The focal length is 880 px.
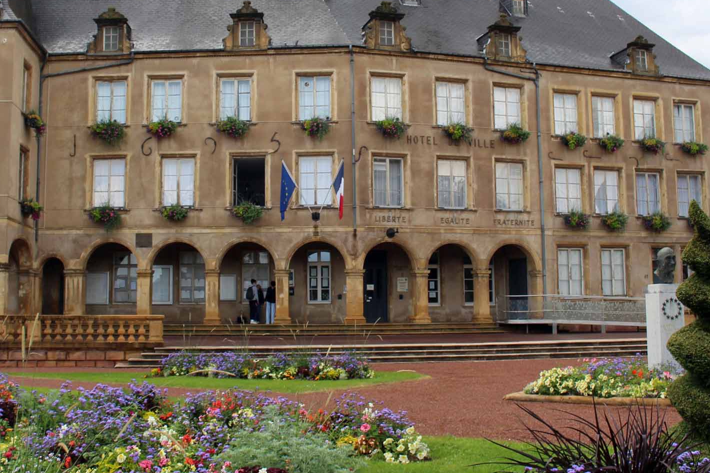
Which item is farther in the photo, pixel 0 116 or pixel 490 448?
pixel 0 116

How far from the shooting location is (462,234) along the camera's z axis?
31717 millimetres

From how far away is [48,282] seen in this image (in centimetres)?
3142

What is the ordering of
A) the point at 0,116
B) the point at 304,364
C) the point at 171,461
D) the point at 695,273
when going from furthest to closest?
1. the point at 0,116
2. the point at 304,364
3. the point at 695,273
4. the point at 171,461

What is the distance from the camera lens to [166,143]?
30543 millimetres

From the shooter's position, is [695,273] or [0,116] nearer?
[695,273]

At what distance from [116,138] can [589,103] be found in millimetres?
17705

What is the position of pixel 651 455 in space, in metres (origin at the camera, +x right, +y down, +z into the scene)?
(2.09, 1.54, 6.39)

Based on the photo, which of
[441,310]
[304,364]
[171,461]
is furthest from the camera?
[441,310]

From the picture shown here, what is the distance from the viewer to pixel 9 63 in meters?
27.7

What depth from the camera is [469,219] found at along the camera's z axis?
31861 mm

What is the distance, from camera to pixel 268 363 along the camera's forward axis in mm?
18150

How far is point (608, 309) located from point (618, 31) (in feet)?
44.9

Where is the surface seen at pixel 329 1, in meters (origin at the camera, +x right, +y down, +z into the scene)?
(-0.97, -8.88, 32.99)

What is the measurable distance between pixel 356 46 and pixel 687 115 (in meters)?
14.3

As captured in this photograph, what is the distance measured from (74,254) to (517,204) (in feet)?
52.4

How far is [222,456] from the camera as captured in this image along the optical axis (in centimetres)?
741

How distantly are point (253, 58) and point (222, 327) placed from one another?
9.41 m

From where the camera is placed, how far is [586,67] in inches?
1342

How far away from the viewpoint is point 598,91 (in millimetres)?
34101

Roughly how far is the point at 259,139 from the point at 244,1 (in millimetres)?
5147

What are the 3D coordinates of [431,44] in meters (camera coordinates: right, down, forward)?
(2.80, -7.05, 32.20)

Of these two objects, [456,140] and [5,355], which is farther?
[456,140]
